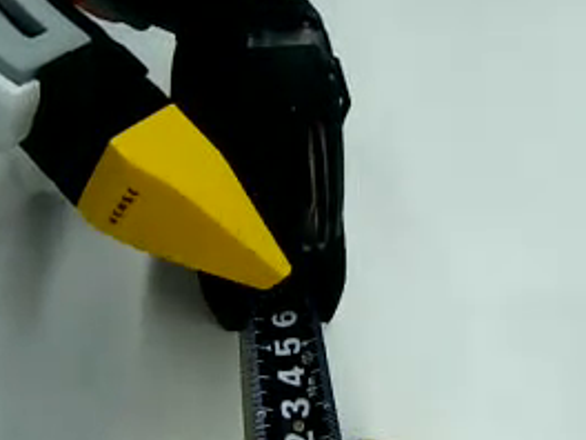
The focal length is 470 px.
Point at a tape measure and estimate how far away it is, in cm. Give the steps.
Location: (296, 425)
Edge pixels: (246, 413), (332, 399)
Size in pixels = sqrt((332 - 246)**2 + (413 - 399)**2) = 87 px
True size ~ 2.3 cm
Distance from the camera = focal length * true size / size in pixels = 470 * 2.3 / 87 = 12.4 cm
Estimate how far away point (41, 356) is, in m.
0.148
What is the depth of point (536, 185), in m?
0.185
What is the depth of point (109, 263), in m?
0.172
